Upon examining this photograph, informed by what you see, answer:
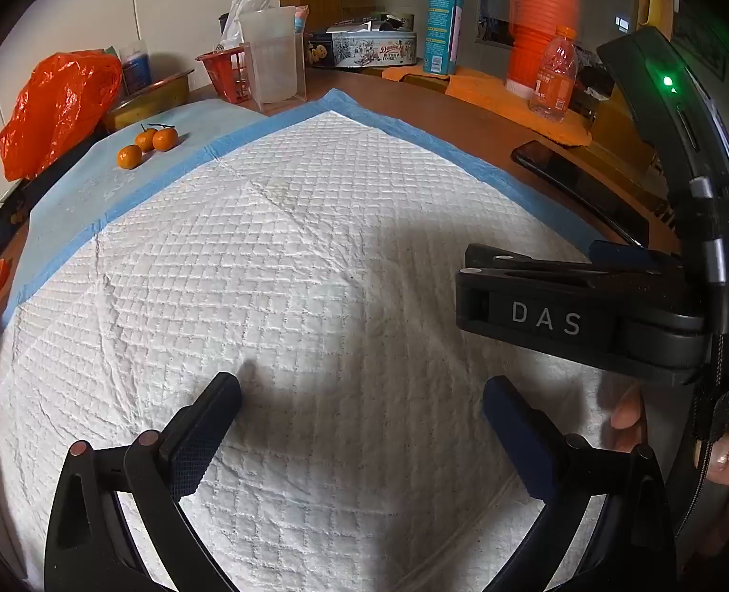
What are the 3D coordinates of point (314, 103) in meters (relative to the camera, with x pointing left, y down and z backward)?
(0.058, -0.226, -0.286)

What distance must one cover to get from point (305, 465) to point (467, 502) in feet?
0.21

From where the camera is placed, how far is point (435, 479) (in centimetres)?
9.3

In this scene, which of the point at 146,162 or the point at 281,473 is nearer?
the point at 281,473

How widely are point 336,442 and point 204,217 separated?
0.562ft

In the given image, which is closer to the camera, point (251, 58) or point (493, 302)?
point (493, 302)

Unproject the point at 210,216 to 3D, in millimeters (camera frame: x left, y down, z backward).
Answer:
(108, -57, -181)

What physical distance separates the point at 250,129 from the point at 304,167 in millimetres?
114

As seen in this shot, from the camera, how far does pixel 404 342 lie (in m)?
0.13

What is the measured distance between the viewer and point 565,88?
0.27 meters

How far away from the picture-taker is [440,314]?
136 mm

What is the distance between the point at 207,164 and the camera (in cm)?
22.9

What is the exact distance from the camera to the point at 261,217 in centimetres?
17.7

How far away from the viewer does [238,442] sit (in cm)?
9.9

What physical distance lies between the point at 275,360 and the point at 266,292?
1.48 inches

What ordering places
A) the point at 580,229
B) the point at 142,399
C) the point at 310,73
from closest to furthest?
the point at 142,399, the point at 580,229, the point at 310,73

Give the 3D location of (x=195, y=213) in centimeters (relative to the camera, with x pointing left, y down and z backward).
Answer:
(12.4, -6.1, -18.4)

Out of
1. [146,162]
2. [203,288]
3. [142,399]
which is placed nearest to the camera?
[142,399]

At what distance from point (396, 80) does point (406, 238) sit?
0.45 meters

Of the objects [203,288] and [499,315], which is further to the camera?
[203,288]

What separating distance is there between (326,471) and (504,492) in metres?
0.07

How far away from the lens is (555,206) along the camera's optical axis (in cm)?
18.6

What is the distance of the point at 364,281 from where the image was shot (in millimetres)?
147
